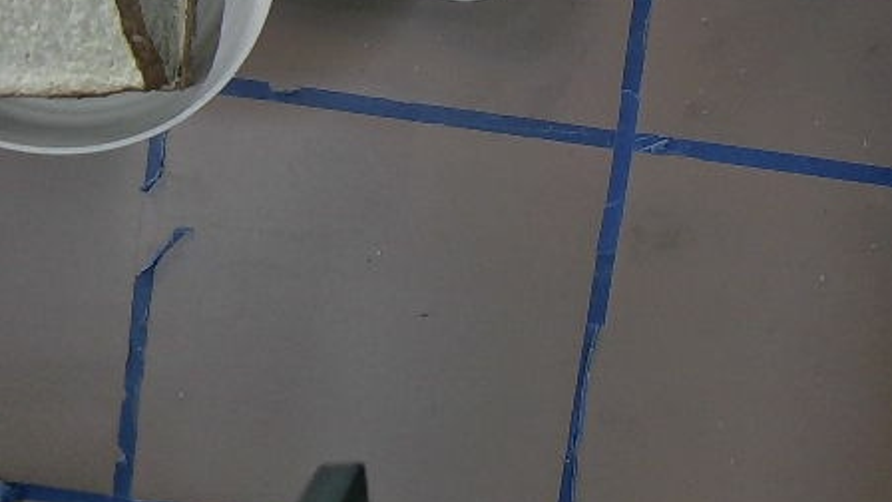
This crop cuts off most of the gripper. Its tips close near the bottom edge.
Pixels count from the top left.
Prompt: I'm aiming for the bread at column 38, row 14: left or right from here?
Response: Left.

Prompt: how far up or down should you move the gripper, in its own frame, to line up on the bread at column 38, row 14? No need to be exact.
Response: 9 cm up.

